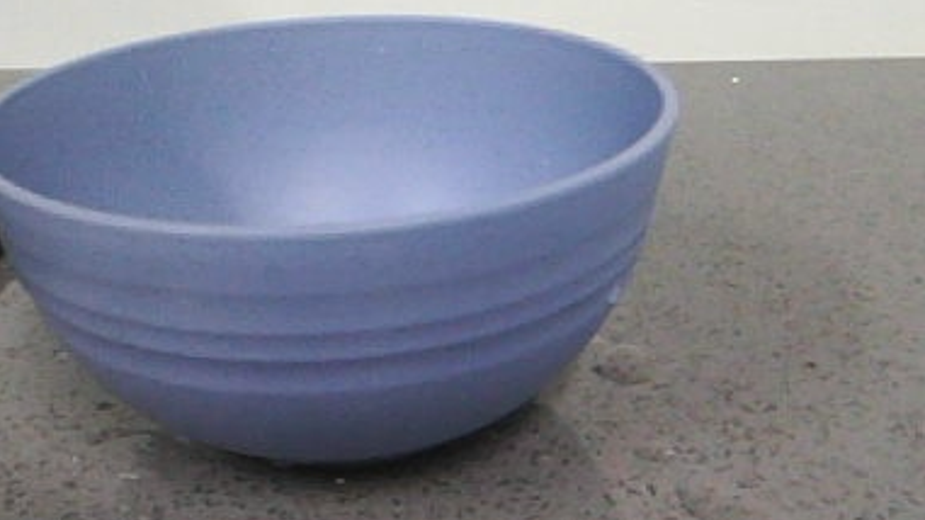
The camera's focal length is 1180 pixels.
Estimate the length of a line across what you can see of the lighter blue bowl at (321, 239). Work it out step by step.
True size ≈ 12.1 cm
Edge pixels: (3, 239), (642, 239)
Apparent size = 642 − 3 = 639 px
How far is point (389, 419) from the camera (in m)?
0.22
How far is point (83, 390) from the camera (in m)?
0.30
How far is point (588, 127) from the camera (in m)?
0.29
